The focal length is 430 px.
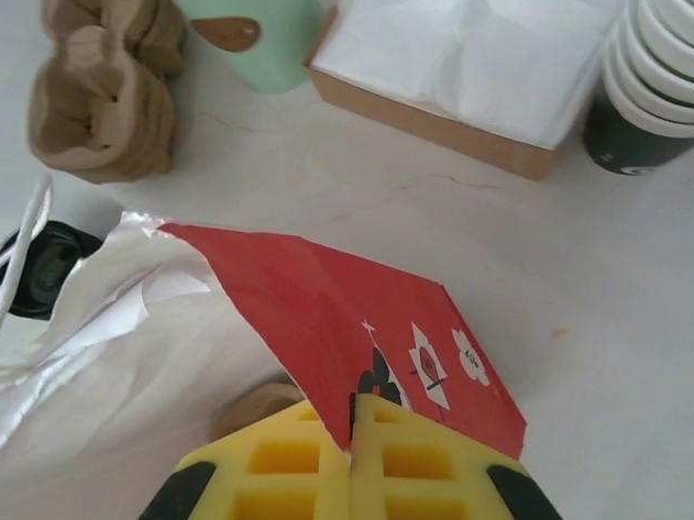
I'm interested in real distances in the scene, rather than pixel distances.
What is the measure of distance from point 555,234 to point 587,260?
0.029 metres

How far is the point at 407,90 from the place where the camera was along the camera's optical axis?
329 mm

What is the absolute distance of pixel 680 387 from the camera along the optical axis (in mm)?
295

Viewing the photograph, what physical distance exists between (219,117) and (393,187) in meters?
0.194

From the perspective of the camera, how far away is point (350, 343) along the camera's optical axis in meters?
0.106

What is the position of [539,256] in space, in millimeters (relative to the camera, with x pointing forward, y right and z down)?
(332, 148, -3)

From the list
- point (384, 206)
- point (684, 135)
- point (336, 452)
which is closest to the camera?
point (336, 452)

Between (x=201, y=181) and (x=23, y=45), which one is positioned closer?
(x=201, y=181)

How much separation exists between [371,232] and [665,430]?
0.253 meters

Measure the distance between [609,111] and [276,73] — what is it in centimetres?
26.8

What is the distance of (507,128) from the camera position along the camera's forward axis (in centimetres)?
30.7

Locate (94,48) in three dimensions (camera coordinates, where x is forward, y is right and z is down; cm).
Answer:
(36.0, -21.4, -17.8)

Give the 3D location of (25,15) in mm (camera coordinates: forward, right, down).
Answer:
(529, -398, -302)

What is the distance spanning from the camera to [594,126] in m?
0.295

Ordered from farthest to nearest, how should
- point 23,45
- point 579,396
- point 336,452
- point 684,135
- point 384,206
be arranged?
1. point 23,45
2. point 384,206
3. point 579,396
4. point 684,135
5. point 336,452

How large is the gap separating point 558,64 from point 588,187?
9.4cm

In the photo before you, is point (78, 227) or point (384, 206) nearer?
point (384, 206)

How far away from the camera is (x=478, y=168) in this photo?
0.356 meters

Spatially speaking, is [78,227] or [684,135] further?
[78,227]

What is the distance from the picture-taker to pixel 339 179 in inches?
15.16

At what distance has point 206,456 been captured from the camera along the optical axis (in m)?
0.066

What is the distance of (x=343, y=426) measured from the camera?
73 millimetres

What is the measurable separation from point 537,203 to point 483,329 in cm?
10.7
